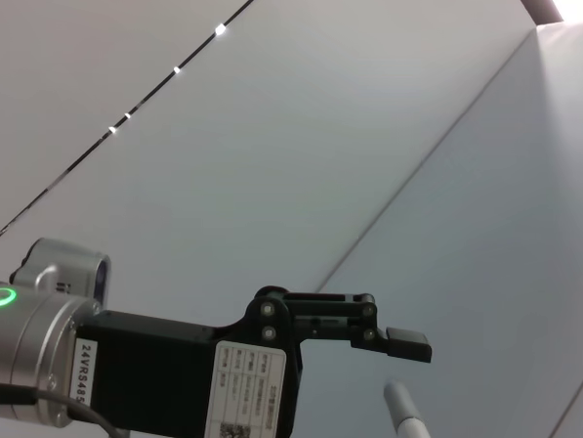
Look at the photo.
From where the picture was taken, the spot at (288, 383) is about 26 cm away.
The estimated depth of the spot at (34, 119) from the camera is 68 cm.
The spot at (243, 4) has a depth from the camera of 81 cm.
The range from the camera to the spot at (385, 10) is 91 cm.
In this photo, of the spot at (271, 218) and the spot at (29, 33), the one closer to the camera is the spot at (29, 33).
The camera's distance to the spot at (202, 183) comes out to 78 cm.
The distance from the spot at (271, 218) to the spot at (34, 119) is 32 cm.
